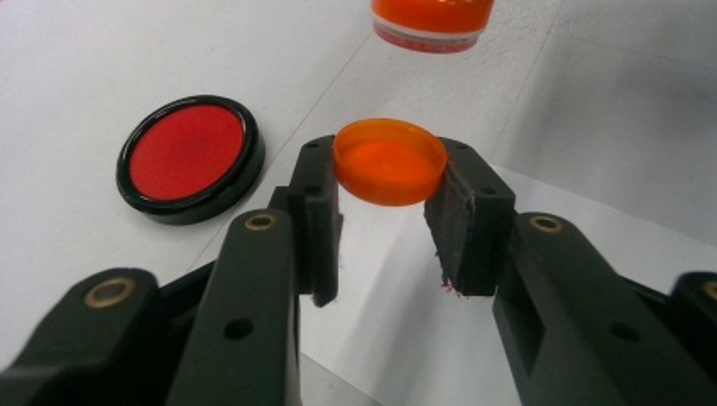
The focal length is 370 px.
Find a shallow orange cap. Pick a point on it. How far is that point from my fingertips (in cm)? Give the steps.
Where the fingertips would meet: pixel (374, 187), depth ~ 10.8 cm
Shallow orange cap: pixel (389, 156), depth ~ 8.4 cm
Forward = object depth - fingertip depth = 8.4 - 10.8 = -2.4 cm
Right of the fingertips ~ 0.2 cm
Down from the fingertips ~ -0.6 cm
Total distance = sqrt(forward**2 + right**2 + down**2) = sqrt((-2.4)**2 + 0.2**2 + (-0.6)**2) = 2.5 cm
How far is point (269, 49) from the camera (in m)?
0.220
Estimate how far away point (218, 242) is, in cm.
16.0
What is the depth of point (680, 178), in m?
0.148
